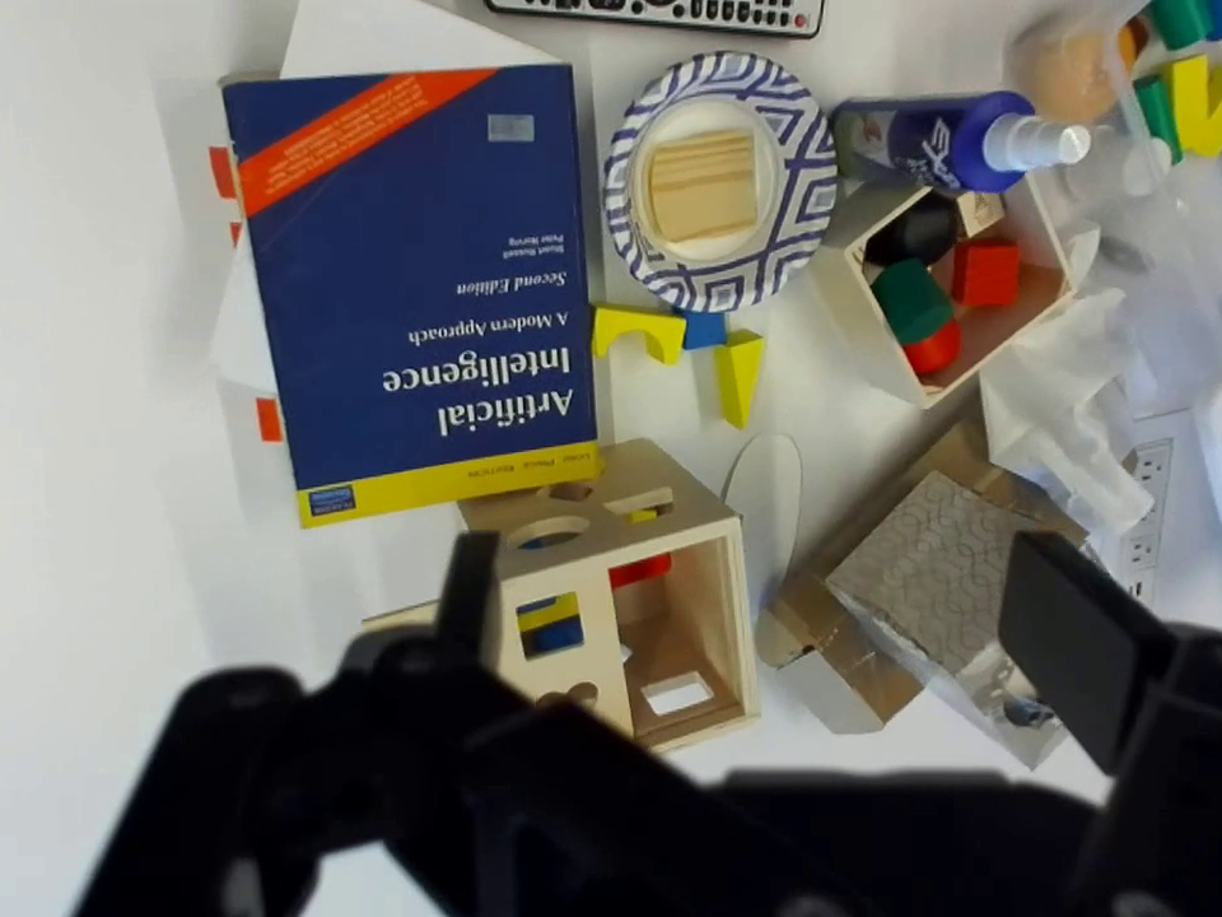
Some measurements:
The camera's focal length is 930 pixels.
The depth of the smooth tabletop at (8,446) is 21.1 inches.
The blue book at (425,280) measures 7.1 inches across.
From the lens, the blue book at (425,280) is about 20.5 inches away.
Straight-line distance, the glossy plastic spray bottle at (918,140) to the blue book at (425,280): 11.2 inches.
